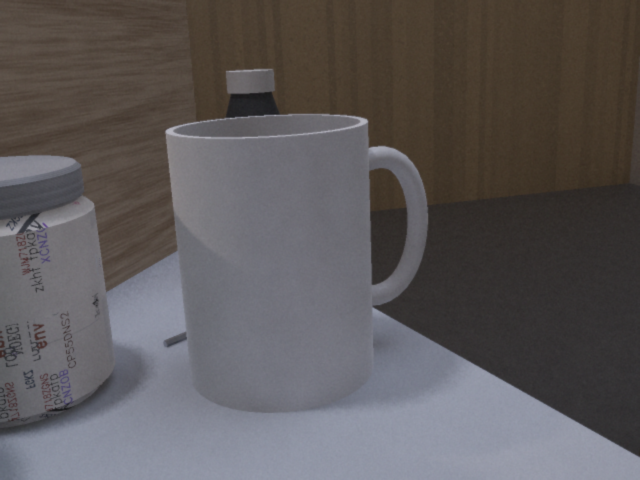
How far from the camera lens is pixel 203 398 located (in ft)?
0.975

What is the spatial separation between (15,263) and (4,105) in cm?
12.3

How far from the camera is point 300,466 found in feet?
0.807

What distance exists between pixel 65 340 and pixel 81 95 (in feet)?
0.593

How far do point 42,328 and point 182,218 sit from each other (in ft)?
0.230

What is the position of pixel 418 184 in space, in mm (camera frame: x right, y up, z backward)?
(47, 26, -326)

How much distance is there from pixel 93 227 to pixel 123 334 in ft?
0.305

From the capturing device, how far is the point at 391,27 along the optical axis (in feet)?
13.332

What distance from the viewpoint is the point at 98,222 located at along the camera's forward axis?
16.75 inches

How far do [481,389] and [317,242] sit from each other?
0.322ft

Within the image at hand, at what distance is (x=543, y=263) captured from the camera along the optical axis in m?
3.185

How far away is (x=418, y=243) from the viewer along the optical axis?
0.334 metres

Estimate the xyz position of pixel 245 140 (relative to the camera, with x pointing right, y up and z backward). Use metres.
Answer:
(-0.027, 0.037, -0.253)

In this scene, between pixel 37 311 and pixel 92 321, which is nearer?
pixel 37 311

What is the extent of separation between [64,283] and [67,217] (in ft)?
0.088

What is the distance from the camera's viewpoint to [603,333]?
2413mm

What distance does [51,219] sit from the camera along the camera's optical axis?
0.889 feet

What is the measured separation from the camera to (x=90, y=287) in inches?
11.48

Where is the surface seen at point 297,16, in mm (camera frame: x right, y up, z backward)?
(-128, 1271, -3900)

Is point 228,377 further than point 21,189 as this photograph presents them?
Yes
